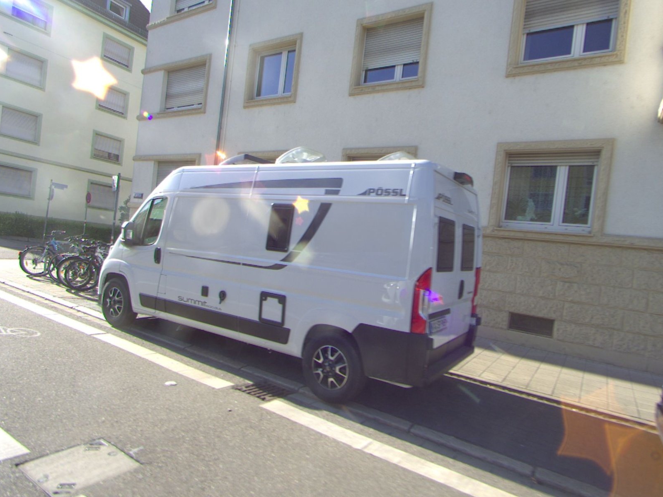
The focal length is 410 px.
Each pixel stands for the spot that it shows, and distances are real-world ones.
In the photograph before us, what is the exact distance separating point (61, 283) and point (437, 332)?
8.46m

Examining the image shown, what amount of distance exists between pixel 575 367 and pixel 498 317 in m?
1.69

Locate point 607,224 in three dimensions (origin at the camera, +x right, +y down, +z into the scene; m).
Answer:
(4.75, -0.40, 6.86)

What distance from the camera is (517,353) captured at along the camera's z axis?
22.8ft

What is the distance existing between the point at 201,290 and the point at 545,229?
6171 mm

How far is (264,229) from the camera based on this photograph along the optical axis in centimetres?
481

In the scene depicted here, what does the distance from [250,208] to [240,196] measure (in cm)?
22

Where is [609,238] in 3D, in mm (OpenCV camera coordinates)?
(4718, -166, 6762)

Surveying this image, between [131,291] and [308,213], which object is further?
[131,291]

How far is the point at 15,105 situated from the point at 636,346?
30187 millimetres

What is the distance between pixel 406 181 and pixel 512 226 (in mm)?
4878

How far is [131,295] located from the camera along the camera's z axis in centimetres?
616

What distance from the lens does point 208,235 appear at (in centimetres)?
616

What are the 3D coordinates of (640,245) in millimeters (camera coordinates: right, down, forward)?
(5099, -43, 6536)

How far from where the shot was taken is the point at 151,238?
6.05m

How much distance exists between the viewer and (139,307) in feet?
20.0

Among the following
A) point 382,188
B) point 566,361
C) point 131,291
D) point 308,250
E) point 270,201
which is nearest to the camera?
point 382,188

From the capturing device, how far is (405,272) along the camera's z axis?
381 centimetres

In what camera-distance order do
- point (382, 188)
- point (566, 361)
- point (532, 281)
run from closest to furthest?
point (382, 188) < point (566, 361) < point (532, 281)

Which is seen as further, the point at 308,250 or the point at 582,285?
the point at 582,285

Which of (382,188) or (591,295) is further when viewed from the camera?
(591,295)

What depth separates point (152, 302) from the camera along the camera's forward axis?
19.5 feet

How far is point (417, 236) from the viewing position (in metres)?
3.76
